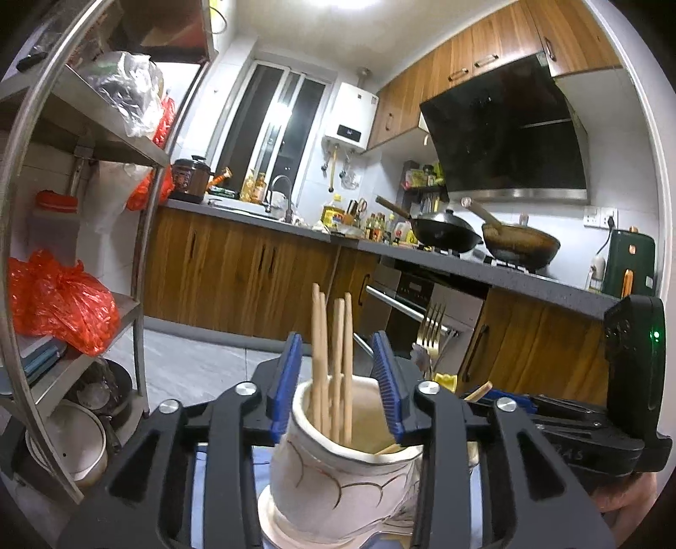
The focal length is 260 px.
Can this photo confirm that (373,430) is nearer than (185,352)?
Yes

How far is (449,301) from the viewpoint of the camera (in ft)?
2.23

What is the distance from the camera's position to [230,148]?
5.981 ft

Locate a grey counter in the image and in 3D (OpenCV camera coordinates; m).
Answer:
(485, 269), at (0.360, -0.019, 0.549)

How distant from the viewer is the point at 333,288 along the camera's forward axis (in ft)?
5.04

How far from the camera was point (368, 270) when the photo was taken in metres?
1.17

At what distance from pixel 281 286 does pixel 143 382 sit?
94.7cm

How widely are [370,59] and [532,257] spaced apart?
6.837ft

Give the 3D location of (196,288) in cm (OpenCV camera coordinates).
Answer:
(-78.0, 6.1, 132.4)

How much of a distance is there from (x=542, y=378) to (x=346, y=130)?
78.39 inches

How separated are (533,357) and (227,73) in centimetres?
236.9

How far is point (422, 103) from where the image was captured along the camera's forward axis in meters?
1.20

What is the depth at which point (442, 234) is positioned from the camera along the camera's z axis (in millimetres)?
1065

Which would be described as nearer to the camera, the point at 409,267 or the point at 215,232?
the point at 409,267

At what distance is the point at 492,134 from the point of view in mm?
923

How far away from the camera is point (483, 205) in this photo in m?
1.24

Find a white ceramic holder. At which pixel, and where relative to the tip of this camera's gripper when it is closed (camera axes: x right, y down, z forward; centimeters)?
(338, 486), offset (0.2, 7.1, -3.0)

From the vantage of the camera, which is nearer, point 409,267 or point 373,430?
point 373,430

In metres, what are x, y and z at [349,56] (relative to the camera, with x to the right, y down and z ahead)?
(0.130, -1.935, 1.668)

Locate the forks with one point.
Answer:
(431, 334)
